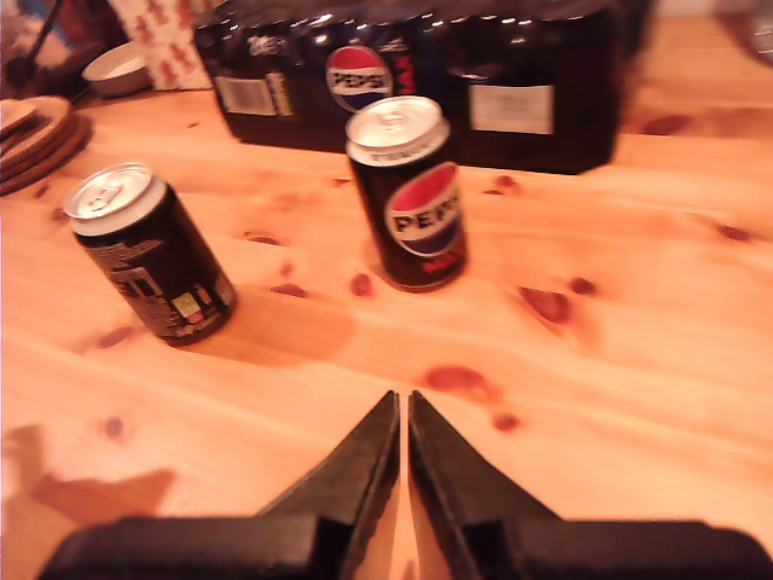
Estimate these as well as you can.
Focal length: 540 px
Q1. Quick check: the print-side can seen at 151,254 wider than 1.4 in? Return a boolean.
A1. True

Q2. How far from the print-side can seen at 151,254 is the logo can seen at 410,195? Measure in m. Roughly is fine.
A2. Approximately 0.16 m

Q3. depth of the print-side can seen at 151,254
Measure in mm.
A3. Approximately 331 mm

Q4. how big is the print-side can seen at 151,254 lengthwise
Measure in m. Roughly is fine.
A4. Approximately 0.13 m

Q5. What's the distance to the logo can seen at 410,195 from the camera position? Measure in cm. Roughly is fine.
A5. Approximately 32 cm

